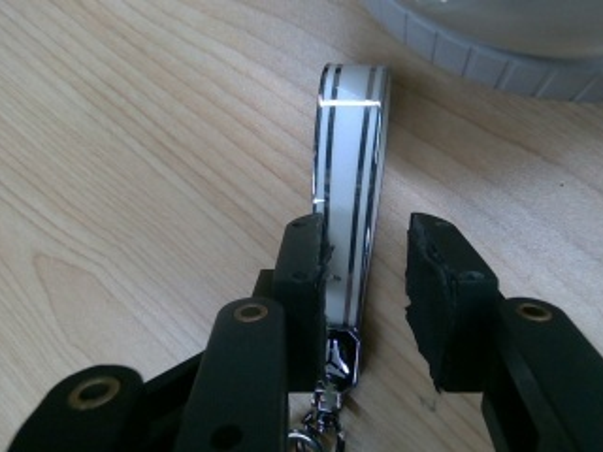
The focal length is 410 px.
Which is further off, the metal clasp at (x=342, y=360) or the surface at (x=481, y=27)?
A) the surface at (x=481, y=27) B) the metal clasp at (x=342, y=360)
=> B) the metal clasp at (x=342, y=360)
How far is the surface at (x=272, y=132) beyond the key-fob strap at (x=351, y=179) as seen from the camera?
A) 9.3 cm B) 2.6 cm C) 5.0 cm D) 1.4 cm
=> B) 2.6 cm
Please tell me the depth of the surface at (x=36, y=115) as seen from the camera.
A) 7.6 cm B) 15.4 cm C) 31.1 cm
=> B) 15.4 cm
what's the real distance the key-fob strap at (x=351, y=179) to the metal clasp at (x=342, y=360)
A) 5.1 cm B) 2.4 cm C) 10.6 cm
=> A) 5.1 cm
